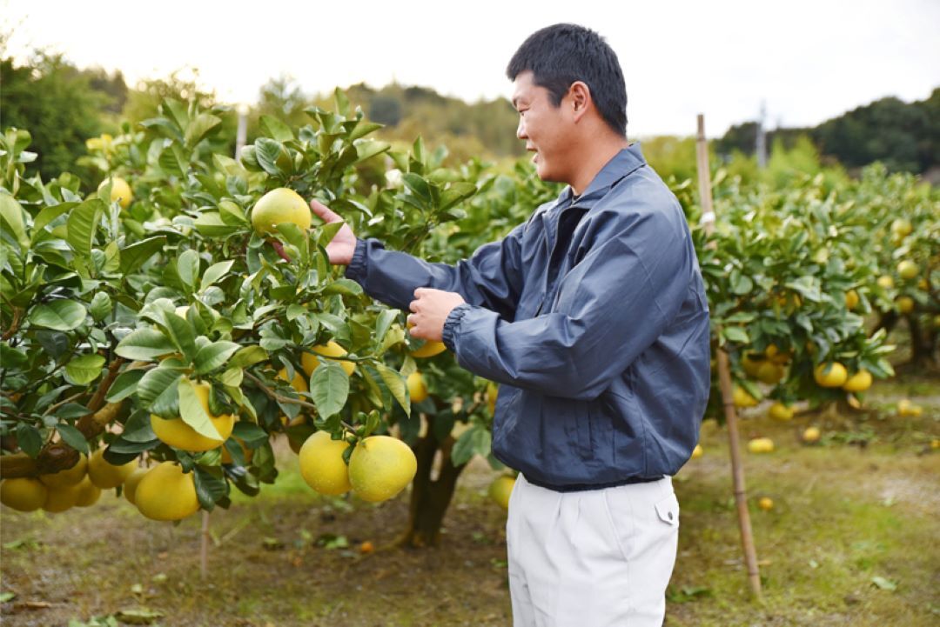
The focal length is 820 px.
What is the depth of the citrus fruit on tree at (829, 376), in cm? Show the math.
Endpoints: (813, 375), (848, 375)
True span ≈ 12.9 cm
Span in pixels = 848 - 813 = 35 px
Distance = focal length × true span / span in pixels = 820 × 12.9 / 35 = 302.2 cm
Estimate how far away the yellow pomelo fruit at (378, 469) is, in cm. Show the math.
Endpoints: (347, 470), (416, 470)
True span ≈ 11.9 cm
Span in pixels = 416 - 347 = 69 px
Distance = focal length × true span / span in pixels = 820 × 11.9 / 69 = 141.4 cm
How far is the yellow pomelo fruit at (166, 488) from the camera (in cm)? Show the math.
Endpoints: (134, 495), (197, 494)
True span ≈ 12.0 cm
Span in pixels = √((197 - 134)² + (495 - 494)²) = 63 px
Distance = focal length × true span / span in pixels = 820 × 12.0 / 63 = 156.2 cm
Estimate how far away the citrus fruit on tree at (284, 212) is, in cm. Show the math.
Endpoints: (250, 213), (312, 213)
True span ≈ 11.3 cm
Span in pixels = 312 - 250 = 62 px
Distance = focal length × true span / span in pixels = 820 × 11.3 / 62 = 149.5 cm
